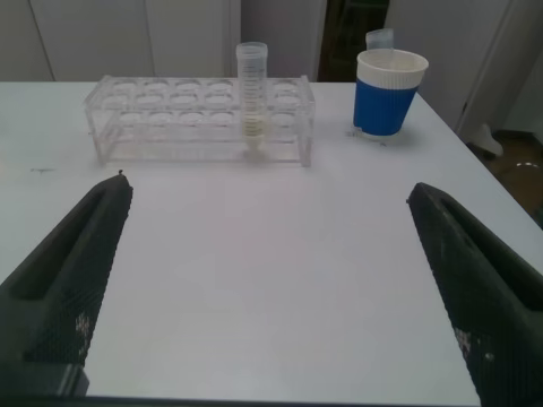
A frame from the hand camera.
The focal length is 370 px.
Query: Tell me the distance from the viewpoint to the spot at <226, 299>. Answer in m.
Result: I'd estimate 0.275m.
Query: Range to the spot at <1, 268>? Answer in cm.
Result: Somewhere near 28.3cm.
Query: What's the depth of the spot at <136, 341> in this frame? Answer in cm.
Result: About 24.3cm.
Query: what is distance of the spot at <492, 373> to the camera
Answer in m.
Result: Roughly 0.084m.
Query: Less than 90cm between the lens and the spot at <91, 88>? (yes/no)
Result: yes
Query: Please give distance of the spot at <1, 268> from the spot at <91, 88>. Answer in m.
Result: Close to 0.371m.
